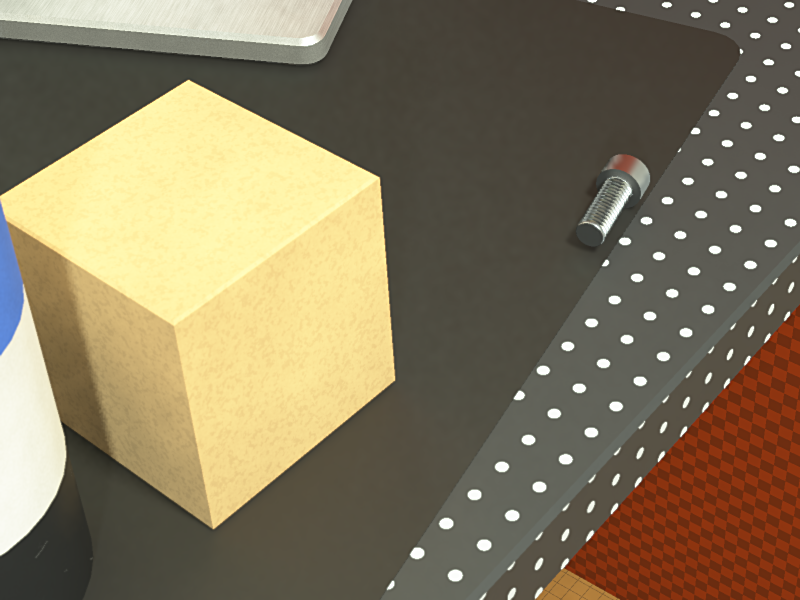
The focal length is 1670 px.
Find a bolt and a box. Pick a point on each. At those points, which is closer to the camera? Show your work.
Bolt: at (613, 197), depth ≈ 53.4 cm
Box: at (205, 295), depth ≈ 41.0 cm
Comparison: 41.0 < 53.4
Closer to the camera: box
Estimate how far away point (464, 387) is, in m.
0.49
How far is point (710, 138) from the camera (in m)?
0.57
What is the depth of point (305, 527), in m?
0.45
